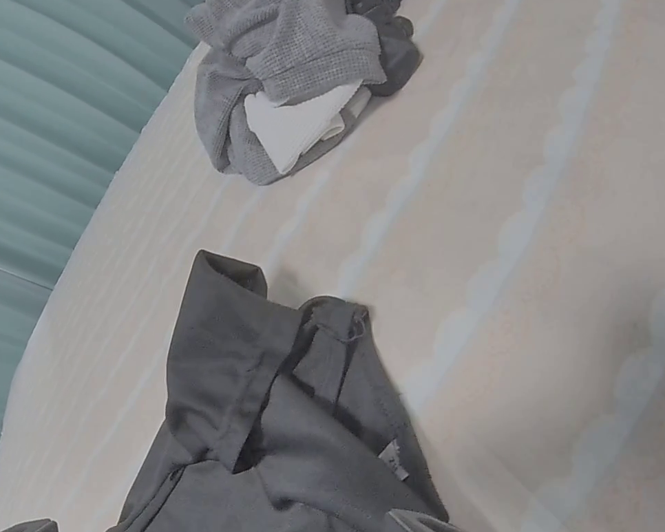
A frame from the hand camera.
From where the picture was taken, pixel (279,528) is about 15.3 centimeters away.
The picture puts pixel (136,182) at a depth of 72.2 centimeters.
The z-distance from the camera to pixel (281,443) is 17.9 centimeters.
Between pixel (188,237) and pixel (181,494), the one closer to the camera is pixel (181,494).
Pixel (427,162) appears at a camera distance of 23.1 centimeters.
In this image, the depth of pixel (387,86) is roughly 28.0 centimeters.
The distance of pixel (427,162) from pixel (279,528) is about 22.8 centimeters.
